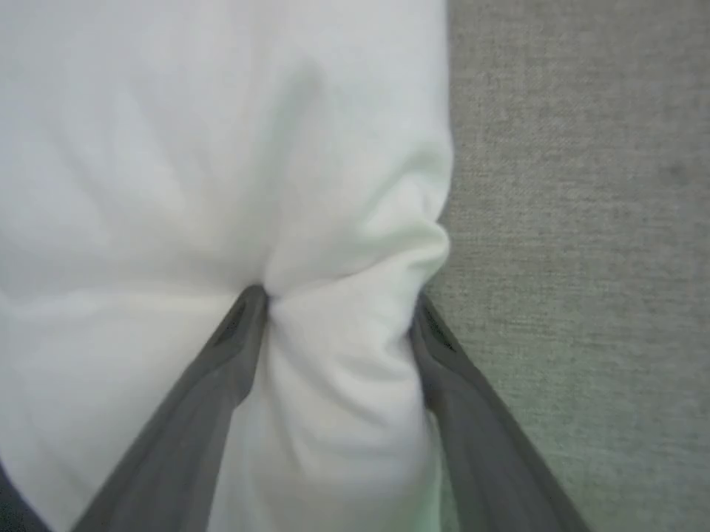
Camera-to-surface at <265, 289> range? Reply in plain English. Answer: Roughly 10.3 cm from the viewpoint.
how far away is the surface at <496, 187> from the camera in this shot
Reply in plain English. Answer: 9.9 cm.
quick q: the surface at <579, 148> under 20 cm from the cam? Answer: yes
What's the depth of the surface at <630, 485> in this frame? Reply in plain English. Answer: Approximately 8.7 cm.
